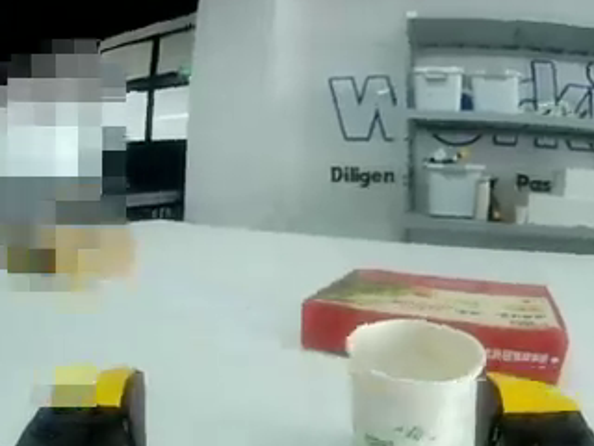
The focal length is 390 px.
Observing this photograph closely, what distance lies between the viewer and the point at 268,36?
258.5 centimetres

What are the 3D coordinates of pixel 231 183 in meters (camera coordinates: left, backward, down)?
(0.480, -2.821, -0.286)

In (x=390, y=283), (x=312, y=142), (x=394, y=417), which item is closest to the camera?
(x=394, y=417)

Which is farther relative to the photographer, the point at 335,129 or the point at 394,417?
the point at 335,129

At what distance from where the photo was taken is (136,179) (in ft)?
11.975

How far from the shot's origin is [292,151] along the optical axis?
2818 millimetres

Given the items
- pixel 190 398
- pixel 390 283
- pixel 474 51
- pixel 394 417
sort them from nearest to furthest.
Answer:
pixel 394 417 → pixel 190 398 → pixel 390 283 → pixel 474 51

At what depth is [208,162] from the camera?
285.8cm

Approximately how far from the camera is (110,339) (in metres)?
0.351

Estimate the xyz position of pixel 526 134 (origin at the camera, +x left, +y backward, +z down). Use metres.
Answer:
(-1.484, -2.187, -0.553)

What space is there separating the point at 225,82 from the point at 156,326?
103.73 inches

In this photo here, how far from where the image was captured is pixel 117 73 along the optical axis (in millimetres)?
4028

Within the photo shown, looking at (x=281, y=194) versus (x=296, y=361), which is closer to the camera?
(x=296, y=361)

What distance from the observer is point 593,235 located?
5.156ft

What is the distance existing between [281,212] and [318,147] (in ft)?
1.755

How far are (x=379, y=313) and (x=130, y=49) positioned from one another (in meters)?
4.604

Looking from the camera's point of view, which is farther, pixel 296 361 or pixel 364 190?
pixel 364 190

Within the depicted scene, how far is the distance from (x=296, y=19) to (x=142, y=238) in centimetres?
243.3

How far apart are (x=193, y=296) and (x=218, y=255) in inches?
10.59

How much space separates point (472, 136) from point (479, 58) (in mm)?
540

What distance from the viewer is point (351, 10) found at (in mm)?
2557

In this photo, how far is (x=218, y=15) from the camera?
2.705 meters

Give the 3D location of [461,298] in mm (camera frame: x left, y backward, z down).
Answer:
(-166, -370, 79)
